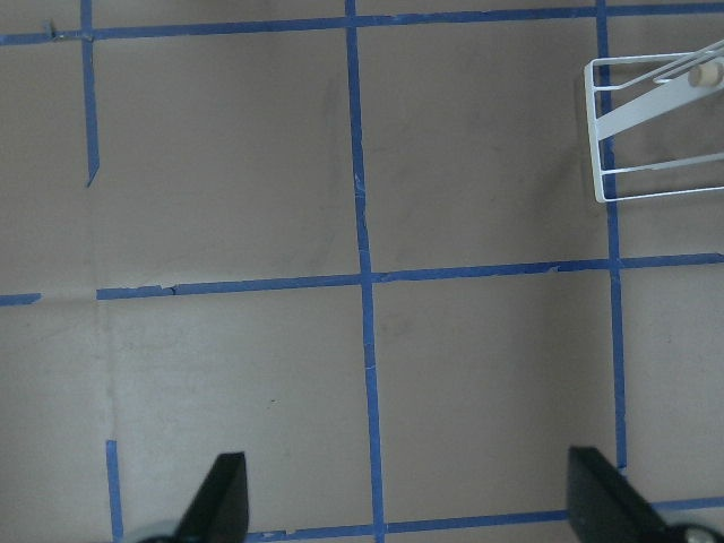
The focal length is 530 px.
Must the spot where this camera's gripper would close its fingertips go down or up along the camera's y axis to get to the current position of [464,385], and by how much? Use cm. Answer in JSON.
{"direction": "down", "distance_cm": 5.1}

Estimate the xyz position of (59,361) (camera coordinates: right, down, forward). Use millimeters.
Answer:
(-284, 84, 488)

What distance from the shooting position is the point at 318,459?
499 mm

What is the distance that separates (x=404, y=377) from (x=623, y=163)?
0.291m

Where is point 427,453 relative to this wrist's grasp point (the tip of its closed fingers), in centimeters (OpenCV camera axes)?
(4.8, 11.5, 34.2)

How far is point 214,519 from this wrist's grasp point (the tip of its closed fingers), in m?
0.063

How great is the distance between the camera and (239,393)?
49.4 centimetres

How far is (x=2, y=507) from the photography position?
1.609 feet

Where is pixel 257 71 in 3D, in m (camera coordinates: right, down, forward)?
(-0.099, -0.185, 0.486)

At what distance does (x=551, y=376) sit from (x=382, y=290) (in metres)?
0.181

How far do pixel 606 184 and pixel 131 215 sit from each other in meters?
0.447

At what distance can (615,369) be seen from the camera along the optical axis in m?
0.505

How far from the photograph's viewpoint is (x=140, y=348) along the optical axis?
0.490m

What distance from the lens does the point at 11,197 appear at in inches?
18.98

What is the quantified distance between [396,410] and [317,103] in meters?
0.297

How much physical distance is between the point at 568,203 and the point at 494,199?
7.0cm

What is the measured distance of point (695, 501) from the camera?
51.1 centimetres

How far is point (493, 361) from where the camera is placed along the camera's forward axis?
501 mm

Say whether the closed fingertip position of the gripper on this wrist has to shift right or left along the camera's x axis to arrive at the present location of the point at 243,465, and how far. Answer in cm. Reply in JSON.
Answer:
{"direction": "left", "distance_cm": 4.5}

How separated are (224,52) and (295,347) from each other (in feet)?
0.923

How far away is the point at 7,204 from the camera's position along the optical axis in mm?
482

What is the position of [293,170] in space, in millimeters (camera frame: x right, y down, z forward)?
(-66, -94, 490)
